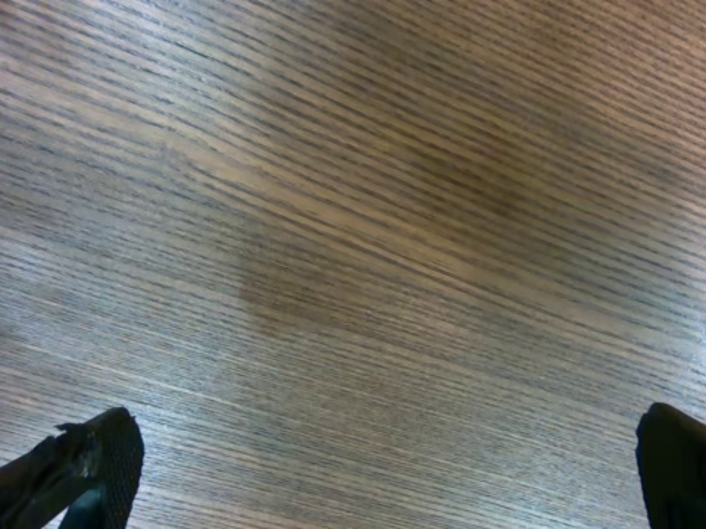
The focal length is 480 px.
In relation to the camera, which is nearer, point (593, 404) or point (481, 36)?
point (481, 36)

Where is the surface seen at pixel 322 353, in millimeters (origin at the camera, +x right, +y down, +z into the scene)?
(-8, 25, 137)

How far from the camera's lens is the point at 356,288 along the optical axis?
0.132 m

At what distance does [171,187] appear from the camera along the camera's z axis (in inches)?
5.01

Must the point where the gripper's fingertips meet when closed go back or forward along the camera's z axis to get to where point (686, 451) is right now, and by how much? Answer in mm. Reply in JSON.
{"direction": "back", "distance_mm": 20}

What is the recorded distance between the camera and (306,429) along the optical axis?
143mm

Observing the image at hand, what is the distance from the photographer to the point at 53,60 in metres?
0.121

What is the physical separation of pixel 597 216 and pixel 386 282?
0.200 ft

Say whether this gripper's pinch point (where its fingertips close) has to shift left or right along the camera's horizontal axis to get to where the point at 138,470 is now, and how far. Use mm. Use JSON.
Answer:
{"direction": "left", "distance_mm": 49}

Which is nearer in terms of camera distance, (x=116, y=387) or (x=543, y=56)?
(x=543, y=56)

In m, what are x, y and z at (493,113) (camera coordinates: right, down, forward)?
(0.036, -0.039, 0.121)

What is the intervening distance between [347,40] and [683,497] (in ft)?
0.386

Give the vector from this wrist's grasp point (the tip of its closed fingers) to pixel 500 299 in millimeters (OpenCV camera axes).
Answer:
(35, -24, 37)

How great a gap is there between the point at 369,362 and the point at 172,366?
0.183 ft

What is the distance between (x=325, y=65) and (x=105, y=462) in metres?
0.097

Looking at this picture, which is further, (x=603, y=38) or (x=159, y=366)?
(x=159, y=366)

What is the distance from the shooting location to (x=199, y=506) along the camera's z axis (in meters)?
0.150

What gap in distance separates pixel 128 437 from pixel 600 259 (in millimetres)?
123

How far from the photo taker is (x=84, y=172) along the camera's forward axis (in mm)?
127

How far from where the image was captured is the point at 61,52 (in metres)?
0.120

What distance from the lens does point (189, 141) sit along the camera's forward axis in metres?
0.124

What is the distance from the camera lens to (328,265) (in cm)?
13.1

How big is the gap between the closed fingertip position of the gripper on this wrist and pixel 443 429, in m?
0.054

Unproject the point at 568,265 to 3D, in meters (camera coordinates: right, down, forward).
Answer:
(0.060, 0.000, 0.129)

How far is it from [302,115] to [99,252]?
2.57 inches
